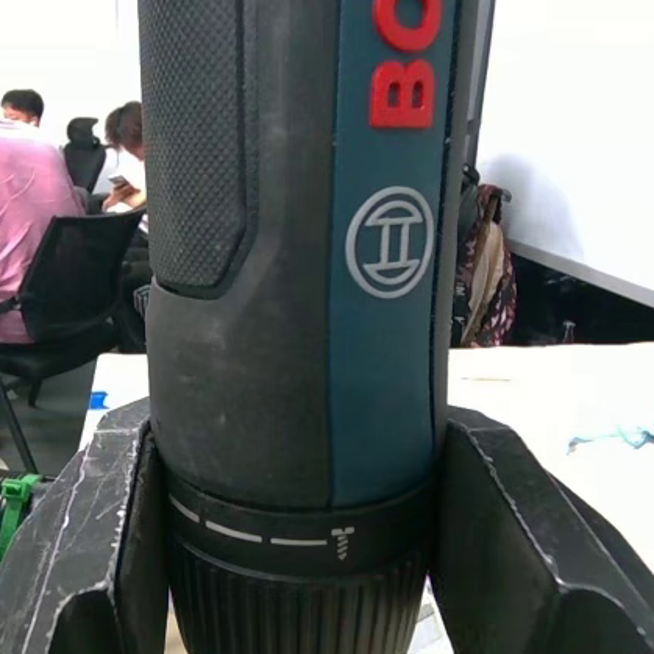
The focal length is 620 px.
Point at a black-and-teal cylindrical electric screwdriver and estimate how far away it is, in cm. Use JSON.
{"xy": [306, 95], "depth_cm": 5.7}
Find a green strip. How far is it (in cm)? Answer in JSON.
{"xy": [16, 490], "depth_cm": 30.3}
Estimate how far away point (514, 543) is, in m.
0.062
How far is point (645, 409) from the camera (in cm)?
59.8
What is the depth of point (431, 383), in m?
0.072
